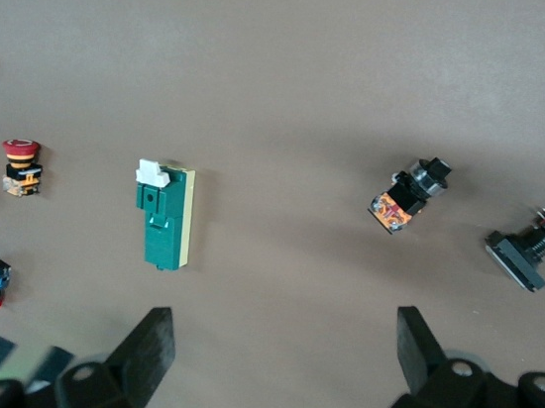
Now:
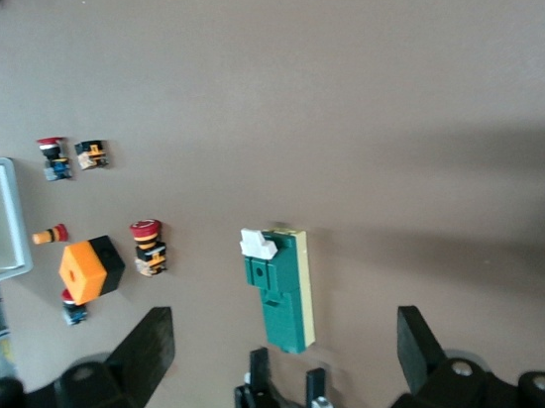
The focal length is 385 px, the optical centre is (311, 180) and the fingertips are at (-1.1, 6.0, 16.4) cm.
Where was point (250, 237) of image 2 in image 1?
[147, 167]
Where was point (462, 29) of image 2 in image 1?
[342, 41]
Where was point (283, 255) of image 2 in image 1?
[174, 187]
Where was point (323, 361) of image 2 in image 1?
[191, 280]
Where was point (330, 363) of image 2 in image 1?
[197, 283]
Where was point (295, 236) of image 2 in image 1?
[186, 173]
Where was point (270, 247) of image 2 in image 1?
[164, 177]
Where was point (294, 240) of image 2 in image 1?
[185, 176]
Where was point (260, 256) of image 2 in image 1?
[153, 184]
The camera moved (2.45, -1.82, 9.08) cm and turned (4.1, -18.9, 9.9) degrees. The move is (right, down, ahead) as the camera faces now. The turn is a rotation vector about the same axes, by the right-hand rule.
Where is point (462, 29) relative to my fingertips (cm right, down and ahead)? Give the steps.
Same point in image 1: (342, 41)
Lens distortion: small
Without the rotation = (342, 41) rotated by (-4.1, 18.9, -9.9) degrees = (451, 48)
Shift in y = 48 - 29 = 19 px
Pixels from centre = 48 - 180 = -132 px
Depth = (focal length × move down - pixels from centre × move ahead) / shift = (385 × (-1.82) - (-132) × 9.08) / 19 = (-700.7 - (-1198.56)) / 19 = 497.86 / 19 = 26.2 cm
Right of the camera ≈ 10.4 cm
Down from the camera ≈ -10.5 cm
From the fingertips = (right, down, depth) - fingertips = (10.4, -10.5, 26.2) - (-1.1, 6.0, 16.4) = (11.5, -16.5, 9.8) cm
Between the fingers? no
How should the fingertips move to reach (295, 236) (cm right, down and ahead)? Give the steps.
Same point in image 1: (186, 173)
Lens distortion: small
Without the rotation = (186, 173) rotated by (-4.1, 18.9, -9.9) degrees = (319, 210)
Shift in y = 210 - 236 = -26 px
Pixels from centre = 210 - 180 = 30 px
Depth = (focal length × move down - pixels from centre × move ahead) / shift = (385 × (-1.82) - 30 × 9.08) / (-26) = (-700.7 - 272.4) / (-26) = -973.1 / (-26) = 37.4 cm
Right of the camera = (x - centre x) × depth / focal length = (295 - 311) × 37.4 / 385 = -1.6 cm
Down from the camera = (y - centre y) × depth / focal length = (236 - 180) × 37.4 / 385 = 5.4 cm
From the fingertips = (right, down, depth) - fingertips = (-1.6, 5.4, 37.4) - (-1.1, 6.0, 16.4) = (-0.5, -0.6, 21.0) cm
Between the fingers? no
